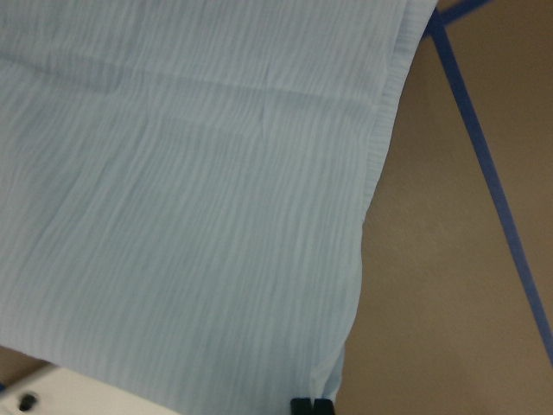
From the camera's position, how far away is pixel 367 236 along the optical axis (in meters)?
0.29

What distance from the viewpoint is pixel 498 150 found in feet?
0.94

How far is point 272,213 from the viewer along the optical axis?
22.5cm

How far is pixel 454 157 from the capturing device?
28.5 centimetres

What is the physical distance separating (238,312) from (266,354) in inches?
1.03

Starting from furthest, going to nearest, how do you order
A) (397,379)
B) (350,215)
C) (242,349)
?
(397,379) > (350,215) > (242,349)

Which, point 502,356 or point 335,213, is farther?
point 502,356

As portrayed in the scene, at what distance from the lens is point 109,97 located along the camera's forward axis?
0.755 ft

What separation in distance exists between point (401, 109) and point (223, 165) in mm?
125

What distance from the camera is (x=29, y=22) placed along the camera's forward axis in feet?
0.74

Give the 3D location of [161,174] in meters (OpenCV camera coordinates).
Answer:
(-0.066, -0.018, 0.227)

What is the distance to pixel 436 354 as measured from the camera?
328mm

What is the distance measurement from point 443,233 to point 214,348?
19.0cm

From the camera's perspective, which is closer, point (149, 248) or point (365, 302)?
point (149, 248)

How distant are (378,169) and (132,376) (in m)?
0.18

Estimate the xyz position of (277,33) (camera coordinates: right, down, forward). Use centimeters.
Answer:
(0.0, -9.8, 22.6)

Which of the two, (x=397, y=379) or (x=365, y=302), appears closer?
(x=365, y=302)

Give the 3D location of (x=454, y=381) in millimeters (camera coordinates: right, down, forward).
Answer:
(149, 148, 335)

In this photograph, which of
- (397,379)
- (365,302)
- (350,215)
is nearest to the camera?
(350,215)

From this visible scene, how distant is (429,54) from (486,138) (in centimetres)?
7.4

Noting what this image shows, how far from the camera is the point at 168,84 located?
0.749 feet

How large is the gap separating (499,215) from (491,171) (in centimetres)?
3.6

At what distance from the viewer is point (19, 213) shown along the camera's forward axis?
0.742 ft
